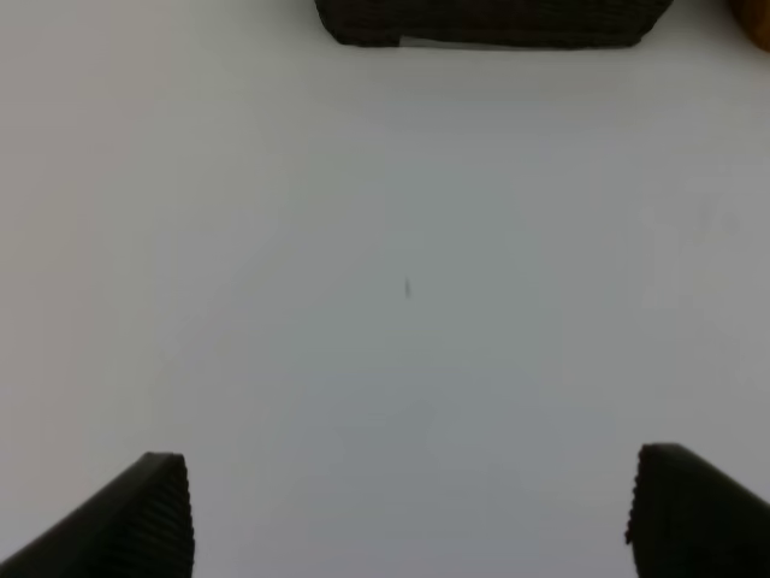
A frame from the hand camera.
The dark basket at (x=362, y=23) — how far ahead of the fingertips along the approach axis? That'd be 42.5 centimeters.
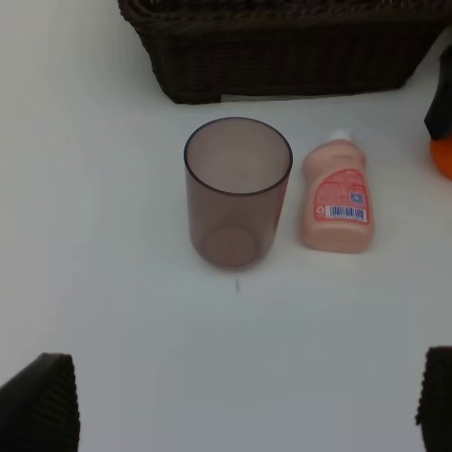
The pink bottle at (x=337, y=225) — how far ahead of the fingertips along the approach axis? That'd be 28.0 centimeters.
